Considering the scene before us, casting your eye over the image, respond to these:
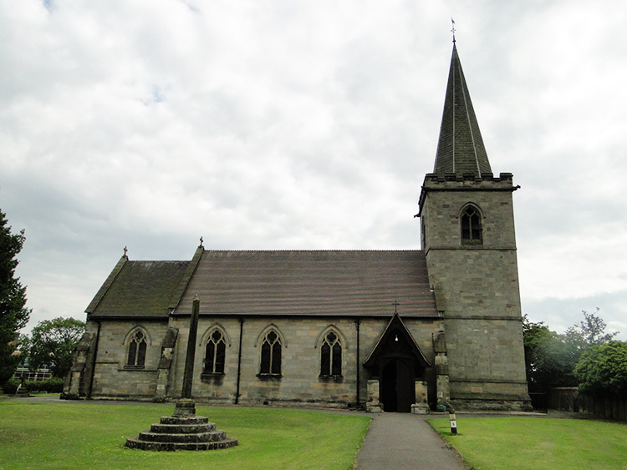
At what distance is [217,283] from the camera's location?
34094mm

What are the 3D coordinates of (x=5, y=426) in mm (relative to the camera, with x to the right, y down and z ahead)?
(-11821, 7346, 19016)

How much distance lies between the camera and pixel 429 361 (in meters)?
29.2

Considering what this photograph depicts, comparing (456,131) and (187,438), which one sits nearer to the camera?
(187,438)

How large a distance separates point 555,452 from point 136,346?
25883 millimetres

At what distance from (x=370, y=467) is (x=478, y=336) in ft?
68.2

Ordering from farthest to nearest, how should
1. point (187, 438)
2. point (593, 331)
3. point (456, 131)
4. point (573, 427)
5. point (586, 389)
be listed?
point (593, 331)
point (456, 131)
point (586, 389)
point (573, 427)
point (187, 438)

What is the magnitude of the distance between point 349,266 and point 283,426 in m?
14.8

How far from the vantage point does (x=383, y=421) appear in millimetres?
21766

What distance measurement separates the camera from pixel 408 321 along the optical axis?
99.0 ft

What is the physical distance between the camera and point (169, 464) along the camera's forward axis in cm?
1290

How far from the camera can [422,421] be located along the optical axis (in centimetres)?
2267

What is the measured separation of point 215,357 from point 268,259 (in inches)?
329

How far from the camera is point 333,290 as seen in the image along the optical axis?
1291 inches

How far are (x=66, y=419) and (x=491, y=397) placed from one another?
22694mm

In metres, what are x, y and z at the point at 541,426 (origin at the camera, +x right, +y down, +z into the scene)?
(9.95, 8.36, 21.64)

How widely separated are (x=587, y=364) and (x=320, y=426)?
647 inches

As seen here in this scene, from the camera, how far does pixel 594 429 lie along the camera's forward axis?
21438 millimetres

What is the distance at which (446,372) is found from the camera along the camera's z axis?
91.4ft

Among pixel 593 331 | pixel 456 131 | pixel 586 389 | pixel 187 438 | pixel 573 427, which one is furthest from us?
pixel 593 331

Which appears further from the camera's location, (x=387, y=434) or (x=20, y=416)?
(x=20, y=416)

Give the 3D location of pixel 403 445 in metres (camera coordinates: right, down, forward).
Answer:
(2.75, 6.44, 15.16)

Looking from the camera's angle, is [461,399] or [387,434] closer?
[387,434]
